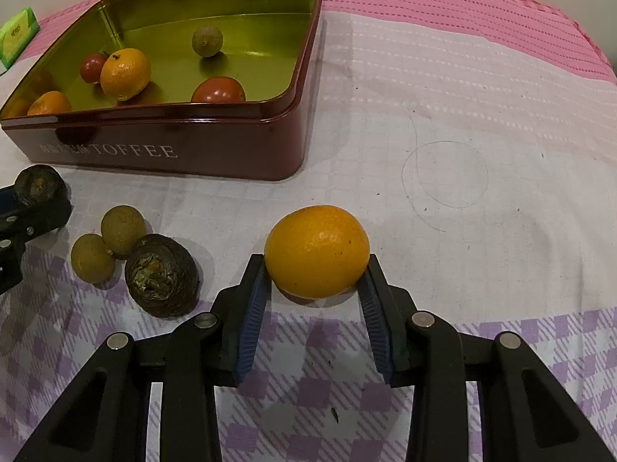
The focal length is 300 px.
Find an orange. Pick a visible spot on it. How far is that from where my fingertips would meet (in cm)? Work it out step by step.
Where the fingertips would meet: pixel (314, 269), depth ≈ 12.9 cm
Orange: pixel (315, 250), depth ≈ 9.7 cm
Ahead = object depth − fingertip depth = 9.7 − 12.9 = -3.2 cm
Right of the fingertips ≈ 0.0 cm
Down from the fingertips ≈ -1.5 cm
Straight-line distance = √(ahead² + right² + down²) = √((-3.2)² + 0.0² + (-1.5)²) = 3.5 cm
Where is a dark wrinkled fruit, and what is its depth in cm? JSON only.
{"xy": [161, 272], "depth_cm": 10.6}
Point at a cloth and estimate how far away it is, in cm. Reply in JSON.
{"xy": [491, 160], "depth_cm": 15.6}
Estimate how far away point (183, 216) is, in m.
0.14
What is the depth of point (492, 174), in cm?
15.1
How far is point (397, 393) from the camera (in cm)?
9.8
